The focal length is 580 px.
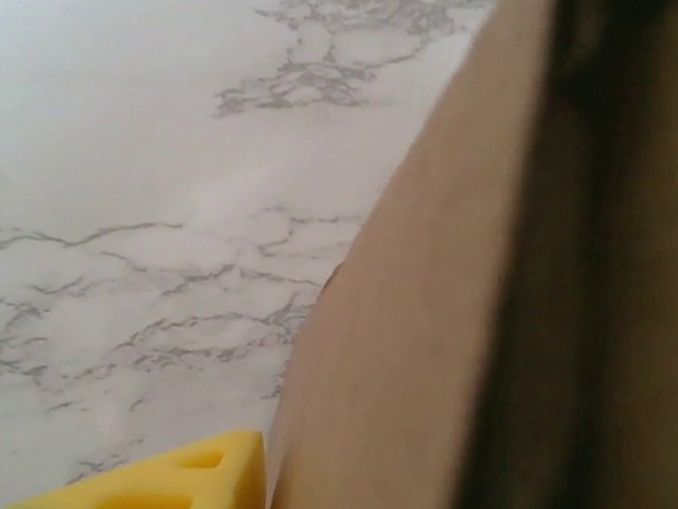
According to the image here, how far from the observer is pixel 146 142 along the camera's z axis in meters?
0.206

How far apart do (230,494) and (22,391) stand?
0.389 ft

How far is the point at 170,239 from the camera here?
190 millimetres

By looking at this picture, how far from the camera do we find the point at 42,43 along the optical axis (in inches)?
8.56

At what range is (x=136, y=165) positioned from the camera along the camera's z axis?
201 millimetres

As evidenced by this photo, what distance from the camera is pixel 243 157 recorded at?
21.0 cm

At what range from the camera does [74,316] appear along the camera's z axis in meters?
0.174

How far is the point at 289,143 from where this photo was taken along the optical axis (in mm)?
216

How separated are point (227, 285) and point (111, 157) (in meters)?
0.063

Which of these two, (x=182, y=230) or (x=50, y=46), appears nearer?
(x=182, y=230)

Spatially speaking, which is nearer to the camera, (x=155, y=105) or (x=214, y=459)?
(x=214, y=459)

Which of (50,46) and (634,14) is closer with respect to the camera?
(634,14)

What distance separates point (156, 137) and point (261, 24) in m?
0.071

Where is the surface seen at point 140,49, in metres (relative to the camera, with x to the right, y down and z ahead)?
(-0.076, -0.079, 0.224)

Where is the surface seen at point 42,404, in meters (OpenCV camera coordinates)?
(-0.085, 0.043, 0.161)

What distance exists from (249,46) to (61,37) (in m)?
0.071

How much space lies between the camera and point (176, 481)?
0.236 feet
